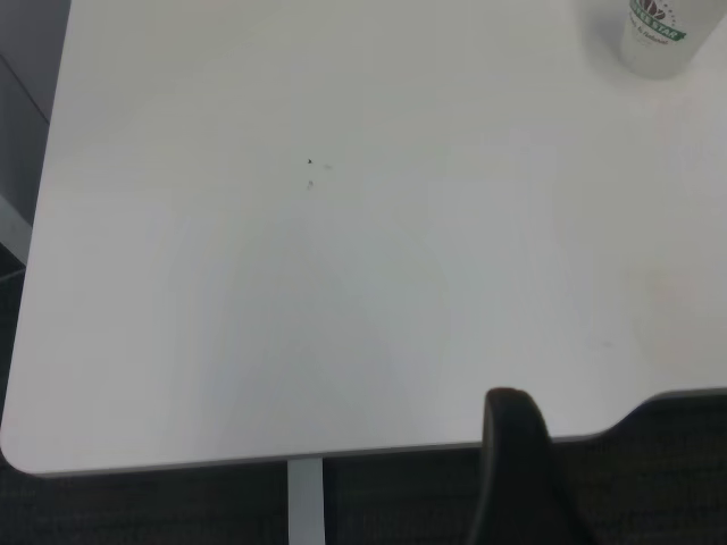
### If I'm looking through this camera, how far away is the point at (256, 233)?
54.1cm

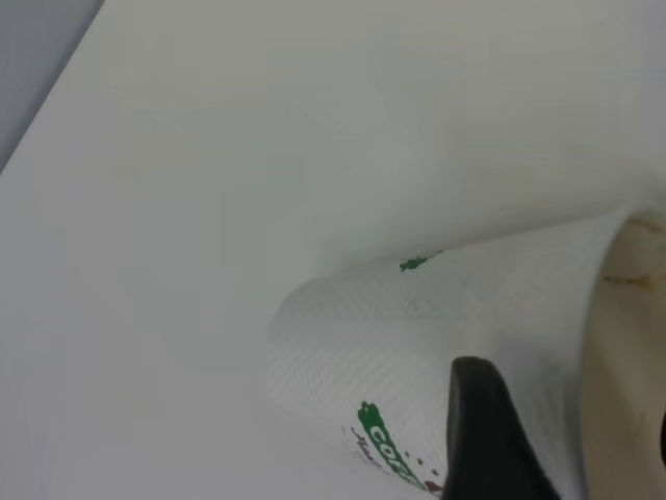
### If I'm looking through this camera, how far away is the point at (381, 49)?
25.2cm

